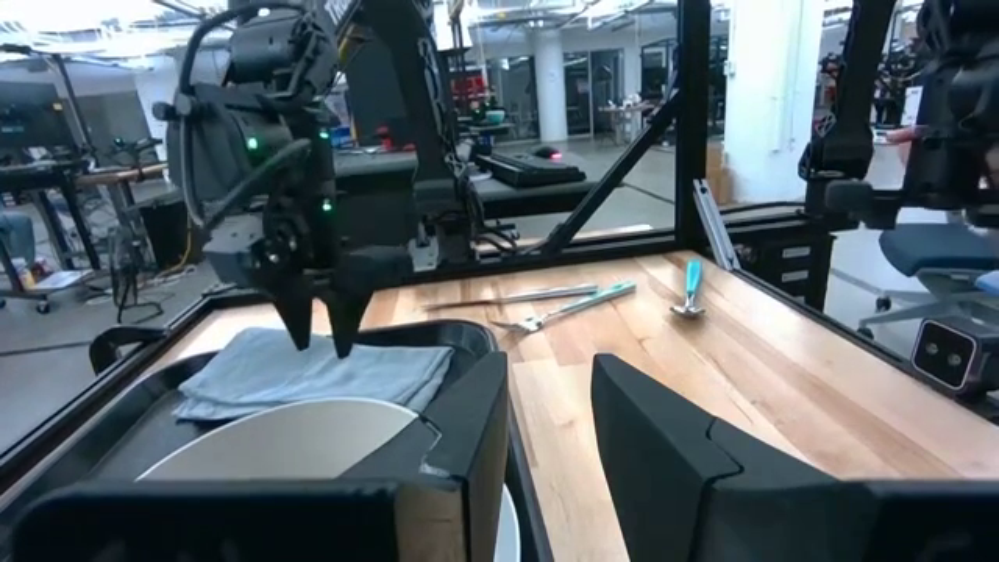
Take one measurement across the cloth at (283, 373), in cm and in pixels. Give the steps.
Physical span ≈ 25.5 cm
Edge pixels: (197, 373), (444, 373)
Span in pixels = 444 - 197 = 247 px
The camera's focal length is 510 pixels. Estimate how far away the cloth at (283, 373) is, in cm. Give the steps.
Depth = focal length * physical span / span in pixels = 510 * 25.5 / 247 = 52.7 cm
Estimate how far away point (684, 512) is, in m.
0.065
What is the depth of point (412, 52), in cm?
59.6
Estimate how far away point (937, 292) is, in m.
1.769
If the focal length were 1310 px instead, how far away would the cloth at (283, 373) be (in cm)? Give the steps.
Depth = focal length * physical span / span in pixels = 1310 * 25.5 / 247 = 135.2 cm
